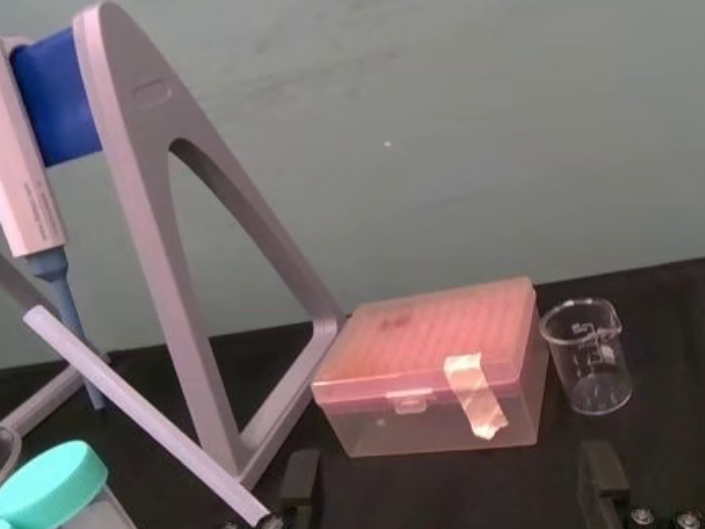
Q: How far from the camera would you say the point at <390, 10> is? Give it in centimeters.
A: Around 67.1 cm.
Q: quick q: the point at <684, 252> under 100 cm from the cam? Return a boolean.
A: True
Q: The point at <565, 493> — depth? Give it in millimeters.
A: About 289 mm.
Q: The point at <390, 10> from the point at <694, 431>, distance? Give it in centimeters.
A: roughly 53.2 cm
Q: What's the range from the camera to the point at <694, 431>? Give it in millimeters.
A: The depth is 287 mm.
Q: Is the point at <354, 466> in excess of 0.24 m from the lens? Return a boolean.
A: True
